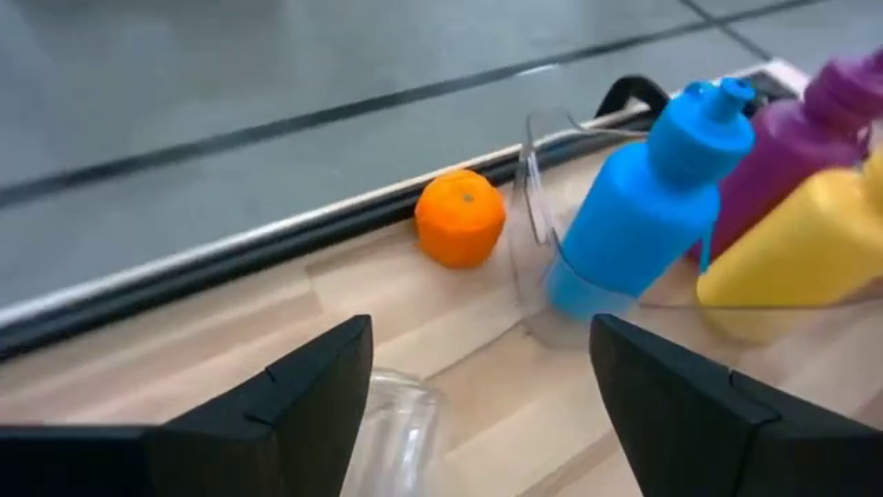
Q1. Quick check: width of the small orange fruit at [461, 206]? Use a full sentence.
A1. The real width of the small orange fruit at [461, 206] is roughly 0.068 m.

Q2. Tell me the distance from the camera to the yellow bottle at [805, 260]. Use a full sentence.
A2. Looking through the camera, the yellow bottle at [805, 260] is about 0.287 m away.

